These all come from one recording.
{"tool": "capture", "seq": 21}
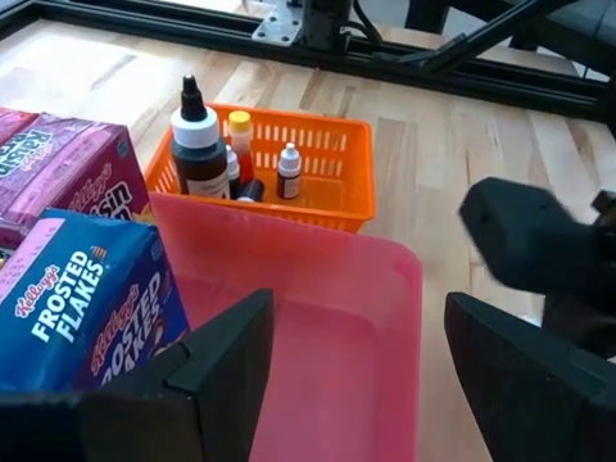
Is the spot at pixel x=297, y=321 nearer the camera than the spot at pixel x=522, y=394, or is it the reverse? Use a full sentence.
Of the spot at pixel x=297, y=321 and the spot at pixel x=522, y=394, the camera is closer to the spot at pixel x=522, y=394.
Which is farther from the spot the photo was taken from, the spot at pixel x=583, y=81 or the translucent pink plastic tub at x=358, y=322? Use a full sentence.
As for the spot at pixel x=583, y=81 and the translucent pink plastic tub at x=358, y=322, the farther away is the spot at pixel x=583, y=81.
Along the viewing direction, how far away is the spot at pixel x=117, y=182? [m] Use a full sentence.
The depth of the spot at pixel x=117, y=182 is 0.198 meters.
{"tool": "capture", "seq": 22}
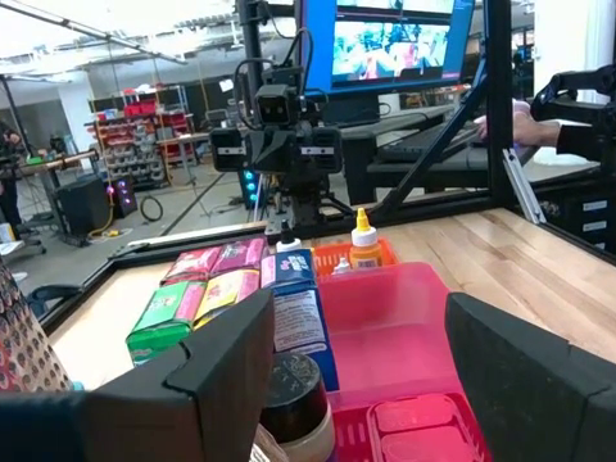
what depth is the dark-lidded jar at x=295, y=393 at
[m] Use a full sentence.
In this image, the depth of the dark-lidded jar at x=295, y=393 is roughly 0.171 meters.
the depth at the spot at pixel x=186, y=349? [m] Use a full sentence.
The range from the camera to the spot at pixel x=186, y=349 is 0.072 meters.
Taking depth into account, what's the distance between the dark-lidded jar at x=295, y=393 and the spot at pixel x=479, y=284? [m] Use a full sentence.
From the dark-lidded jar at x=295, y=393 to the spot at pixel x=479, y=284 it is 0.261 meters.
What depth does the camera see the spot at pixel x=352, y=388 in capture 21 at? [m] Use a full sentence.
The spot at pixel x=352, y=388 in capture 21 is at a depth of 0.246 meters.
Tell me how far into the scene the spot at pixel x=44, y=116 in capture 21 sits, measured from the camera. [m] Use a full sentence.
The photo places the spot at pixel x=44, y=116 in capture 21 at a depth of 0.193 meters.
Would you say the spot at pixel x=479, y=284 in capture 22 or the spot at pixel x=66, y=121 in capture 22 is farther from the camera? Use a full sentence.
Ranking the spot at pixel x=479, y=284 in capture 22 and the spot at pixel x=66, y=121 in capture 22 by depth, the farther comes out as the spot at pixel x=66, y=121 in capture 22.
